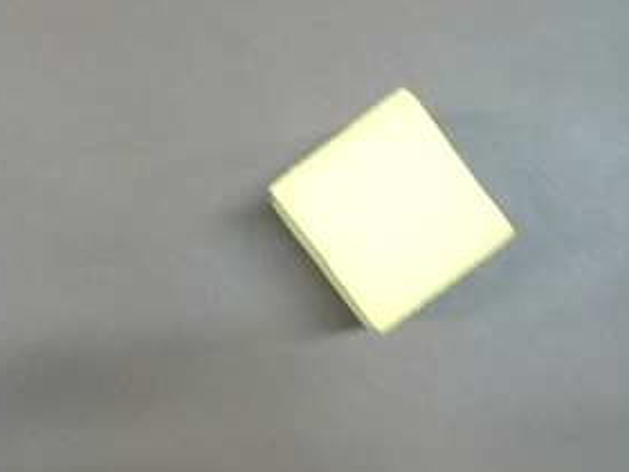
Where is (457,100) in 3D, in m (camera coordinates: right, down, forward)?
(0.058, -0.055, 0.369)

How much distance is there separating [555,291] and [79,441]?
0.678 feet

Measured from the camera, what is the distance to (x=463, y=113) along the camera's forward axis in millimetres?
368

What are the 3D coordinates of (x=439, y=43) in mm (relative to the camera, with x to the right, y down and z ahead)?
(50, -79, 370)

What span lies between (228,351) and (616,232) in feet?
0.544

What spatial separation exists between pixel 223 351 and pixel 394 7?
0.159 meters

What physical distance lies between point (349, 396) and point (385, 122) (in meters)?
0.118

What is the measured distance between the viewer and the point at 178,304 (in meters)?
0.360

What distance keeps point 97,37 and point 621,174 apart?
0.733ft

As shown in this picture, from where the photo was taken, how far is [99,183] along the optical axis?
362 millimetres

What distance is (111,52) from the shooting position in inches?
14.39

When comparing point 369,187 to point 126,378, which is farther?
point 126,378

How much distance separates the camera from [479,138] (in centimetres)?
36.8

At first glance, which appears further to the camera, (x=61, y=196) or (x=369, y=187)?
(x=61, y=196)

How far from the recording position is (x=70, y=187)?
36.1cm

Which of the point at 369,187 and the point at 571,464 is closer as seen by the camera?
the point at 369,187

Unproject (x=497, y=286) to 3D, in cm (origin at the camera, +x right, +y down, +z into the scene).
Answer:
(7.4, 2.1, 36.4)

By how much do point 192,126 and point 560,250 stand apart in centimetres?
16.0

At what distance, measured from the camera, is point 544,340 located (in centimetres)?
36.3

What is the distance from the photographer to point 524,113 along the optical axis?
369mm

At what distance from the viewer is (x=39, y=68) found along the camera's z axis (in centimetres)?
36.4
